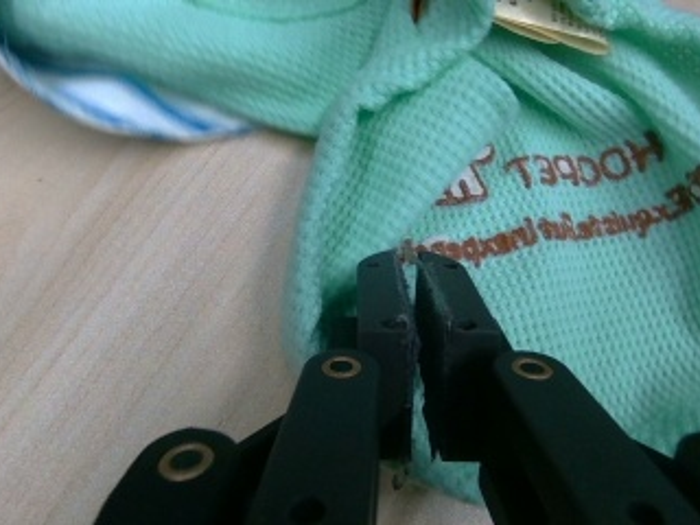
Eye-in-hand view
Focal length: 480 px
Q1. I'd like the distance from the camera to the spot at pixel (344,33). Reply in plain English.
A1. It's roughly 0.123 meters from the lens.

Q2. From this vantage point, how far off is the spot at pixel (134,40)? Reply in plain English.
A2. Around 0.099 meters.

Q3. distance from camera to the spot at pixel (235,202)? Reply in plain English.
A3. Approximately 0.119 meters.

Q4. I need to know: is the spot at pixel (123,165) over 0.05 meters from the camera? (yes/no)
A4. Yes

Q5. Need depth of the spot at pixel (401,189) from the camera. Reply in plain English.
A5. The spot at pixel (401,189) sits about 0.100 meters away.

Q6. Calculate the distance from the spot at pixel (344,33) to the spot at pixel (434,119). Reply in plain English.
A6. That's roughly 0.039 meters.

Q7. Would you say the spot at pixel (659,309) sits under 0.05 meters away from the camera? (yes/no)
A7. No

